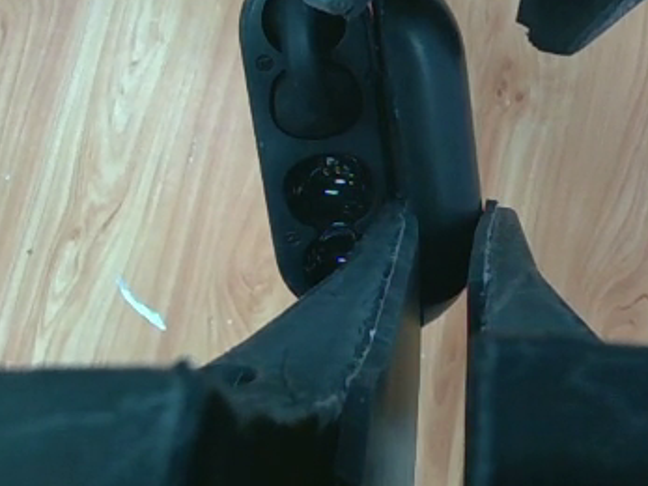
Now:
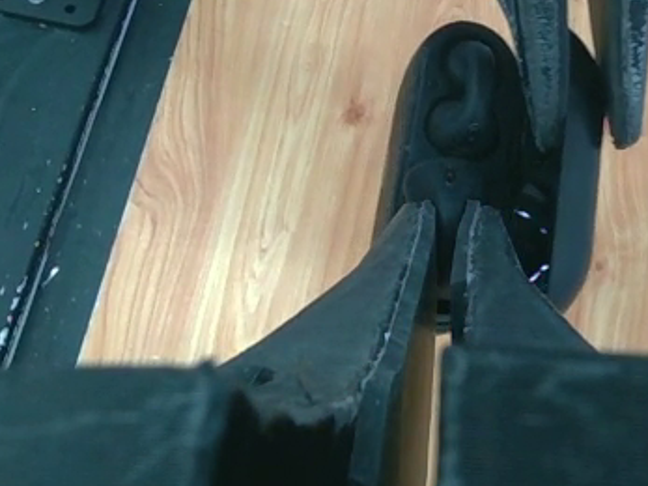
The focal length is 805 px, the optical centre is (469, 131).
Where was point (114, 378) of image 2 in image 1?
on the gripper
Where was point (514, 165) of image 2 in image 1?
moved
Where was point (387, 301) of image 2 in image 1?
on the gripper
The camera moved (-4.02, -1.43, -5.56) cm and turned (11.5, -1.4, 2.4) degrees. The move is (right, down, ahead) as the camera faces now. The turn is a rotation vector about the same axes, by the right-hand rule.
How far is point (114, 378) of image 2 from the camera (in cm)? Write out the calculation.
Same point in image 1: it moves with the camera, so can't triangulate
Depth ≈ 3.4 cm
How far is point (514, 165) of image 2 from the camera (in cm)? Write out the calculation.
Same point in image 1: it moved, so can't triangulate
Depth ≈ 16.1 cm
